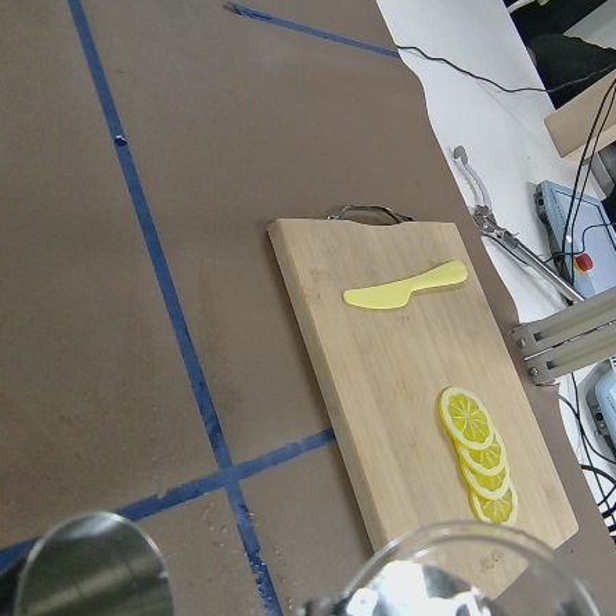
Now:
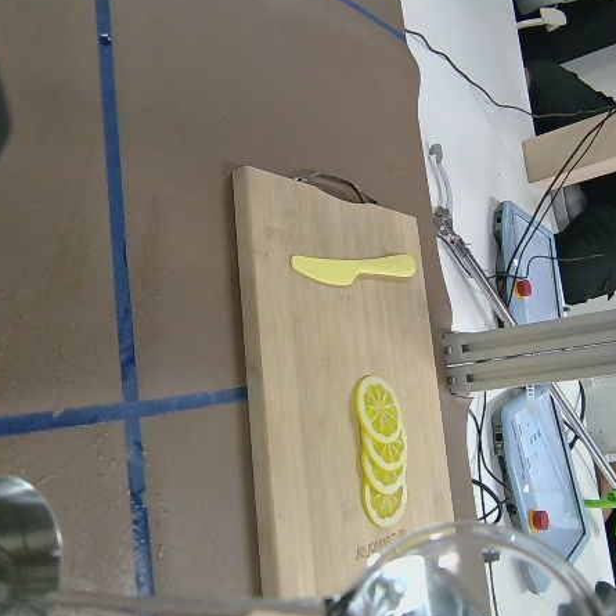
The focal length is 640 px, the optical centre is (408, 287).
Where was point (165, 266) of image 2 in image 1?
[226, 333]
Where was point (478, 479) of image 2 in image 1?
[588, 464]
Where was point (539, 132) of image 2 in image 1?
[558, 105]
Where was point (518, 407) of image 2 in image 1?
[611, 382]
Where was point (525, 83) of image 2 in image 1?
[531, 62]
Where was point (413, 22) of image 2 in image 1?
[403, 38]
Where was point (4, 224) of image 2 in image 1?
[72, 333]
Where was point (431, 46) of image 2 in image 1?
[427, 55]
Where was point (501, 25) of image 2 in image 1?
[492, 14]
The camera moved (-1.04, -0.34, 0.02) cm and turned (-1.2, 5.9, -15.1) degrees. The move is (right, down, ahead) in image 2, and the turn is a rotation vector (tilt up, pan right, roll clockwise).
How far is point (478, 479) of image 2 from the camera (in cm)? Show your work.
Match in image 1: (588, 464)
Lens distortion: small
Corrected for the turn = (588, 464) rotated by (1.2, -5.9, 15.1) degrees = (470, 478)
Parallax in x = 470 − 478 = -8 px, too small to triangulate
Depth ≈ 90.2 cm
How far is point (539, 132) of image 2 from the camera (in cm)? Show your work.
Match in image 1: (558, 105)
Lens distortion: small
Corrected for the turn = (558, 105) rotated by (1.2, -5.9, 15.1) degrees = (534, 131)
Parallax in x = 534 − 539 = -5 px, too small to triangulate
Depth ≈ 150.7 cm
